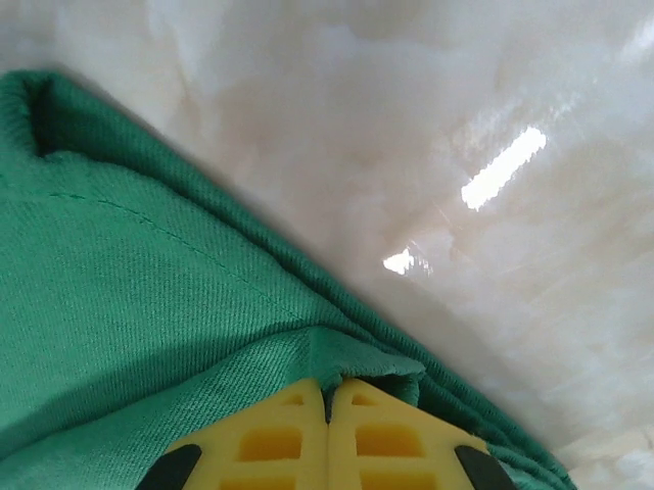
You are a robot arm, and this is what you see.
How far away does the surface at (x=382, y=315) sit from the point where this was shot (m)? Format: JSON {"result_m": 0.115}
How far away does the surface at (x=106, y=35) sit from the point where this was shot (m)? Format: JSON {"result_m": 0.079}
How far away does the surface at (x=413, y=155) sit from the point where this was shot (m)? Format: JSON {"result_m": 0.088}
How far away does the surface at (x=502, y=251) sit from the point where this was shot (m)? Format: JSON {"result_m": 0.100}
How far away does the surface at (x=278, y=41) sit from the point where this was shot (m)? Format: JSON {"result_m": 0.077}
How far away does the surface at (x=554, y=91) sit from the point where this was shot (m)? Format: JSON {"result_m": 0.079}
